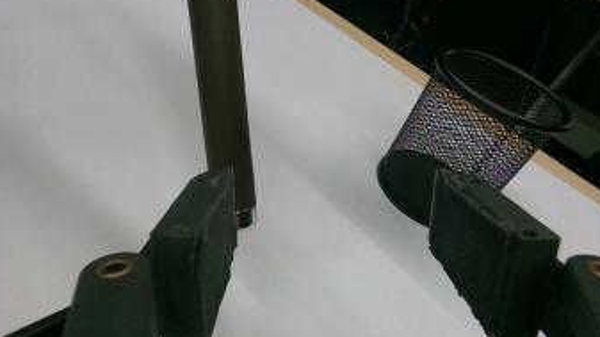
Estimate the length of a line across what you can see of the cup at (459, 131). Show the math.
Physical size ≈ 12.7 cm
Endpoints: (388, 195), (523, 74)
Size in the image = √((523 − 388)² + (195 − 74)²) = 181 px
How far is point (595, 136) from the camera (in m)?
1.40
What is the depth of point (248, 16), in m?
0.44
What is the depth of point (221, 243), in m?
0.08
